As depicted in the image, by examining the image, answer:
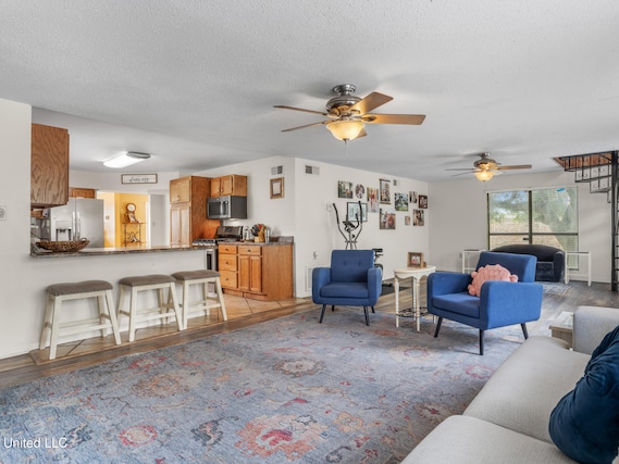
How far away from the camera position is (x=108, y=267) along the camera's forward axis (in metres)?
3.94

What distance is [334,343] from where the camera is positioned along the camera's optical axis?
136 inches

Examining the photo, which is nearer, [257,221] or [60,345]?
[60,345]

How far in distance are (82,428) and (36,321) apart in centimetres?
195

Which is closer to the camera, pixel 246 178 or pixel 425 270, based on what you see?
pixel 425 270

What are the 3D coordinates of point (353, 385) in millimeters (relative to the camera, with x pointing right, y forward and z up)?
(320, 2548, -1121)

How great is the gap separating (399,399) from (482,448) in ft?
4.28

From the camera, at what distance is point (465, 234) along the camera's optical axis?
8659 millimetres

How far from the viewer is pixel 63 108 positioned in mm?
3508

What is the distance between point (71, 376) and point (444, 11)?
3.64 m

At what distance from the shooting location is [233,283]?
6.14 metres

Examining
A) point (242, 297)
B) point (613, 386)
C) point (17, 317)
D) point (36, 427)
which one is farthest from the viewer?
point (242, 297)

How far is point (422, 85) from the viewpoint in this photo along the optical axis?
9.70ft

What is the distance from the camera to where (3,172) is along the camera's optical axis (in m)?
3.33

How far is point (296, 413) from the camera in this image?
2.18 meters

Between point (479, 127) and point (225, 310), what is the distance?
13.2 ft

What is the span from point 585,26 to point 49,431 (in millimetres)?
3969

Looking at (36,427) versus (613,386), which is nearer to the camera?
(613,386)

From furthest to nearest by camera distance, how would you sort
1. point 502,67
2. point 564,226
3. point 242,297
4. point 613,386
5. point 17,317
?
point 564,226
point 242,297
point 17,317
point 502,67
point 613,386

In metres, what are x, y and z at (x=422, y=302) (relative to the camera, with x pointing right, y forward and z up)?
(1.70, 5.19, -1.06)

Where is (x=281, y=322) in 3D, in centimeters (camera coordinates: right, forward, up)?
(-34, 431, -111)

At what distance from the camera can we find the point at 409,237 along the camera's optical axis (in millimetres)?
8585

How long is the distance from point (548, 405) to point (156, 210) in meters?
9.36
